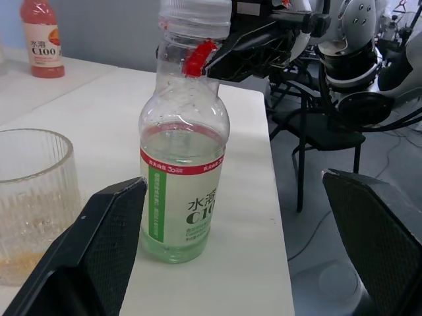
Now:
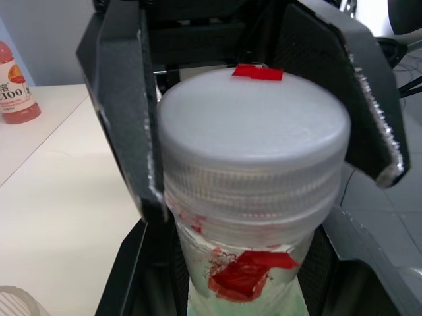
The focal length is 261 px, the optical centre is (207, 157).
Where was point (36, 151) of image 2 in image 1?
[55, 100]
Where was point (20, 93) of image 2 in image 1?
[53, 53]
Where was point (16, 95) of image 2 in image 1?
[49, 54]
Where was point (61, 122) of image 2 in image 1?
[80, 85]
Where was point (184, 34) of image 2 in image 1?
out of view
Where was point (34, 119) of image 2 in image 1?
[56, 78]
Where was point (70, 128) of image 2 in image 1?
[87, 91]
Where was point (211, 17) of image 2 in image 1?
out of view
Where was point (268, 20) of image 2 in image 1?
out of view
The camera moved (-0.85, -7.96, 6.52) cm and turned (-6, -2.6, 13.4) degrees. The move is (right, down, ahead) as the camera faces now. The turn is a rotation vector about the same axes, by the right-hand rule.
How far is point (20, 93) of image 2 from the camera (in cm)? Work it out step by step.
Match in image 1: (53, 53)
Lens distortion: small
Corrected for the turn = (53, 53) rotated by (6, 2.6, -13.4) degrees = (40, 62)
Disparity in y = 62 - 93 = -31 px
Pixels from centre = 62 - 157 = -95 px
Depth = (focal length × move down - pixels from centre × move ahead) / disparity = (261 × (-7.96) - (-95) × 6.52) / (-31) = (-2077.56 - (-619.4)) / (-31) = -1458.16 / (-31) = 47.0 cm
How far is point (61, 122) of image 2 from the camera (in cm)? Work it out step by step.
Match in image 1: (80, 85)
Lens distortion: small
Corrected for the turn = (80, 85) rotated by (6, 2.6, -13.4) degrees = (75, 88)
Disparity in y = 88 - 122 = -34 px
Pixels from centre = 88 - 157 = -69 px
Depth = (focal length × move down - pixels from centre × move ahead) / disparity = (261 × (-7.96) - (-69) × 6.52) / (-34) = (-2077.56 - (-449.88)) / (-34) = -1627.68 / (-34) = 47.9 cm
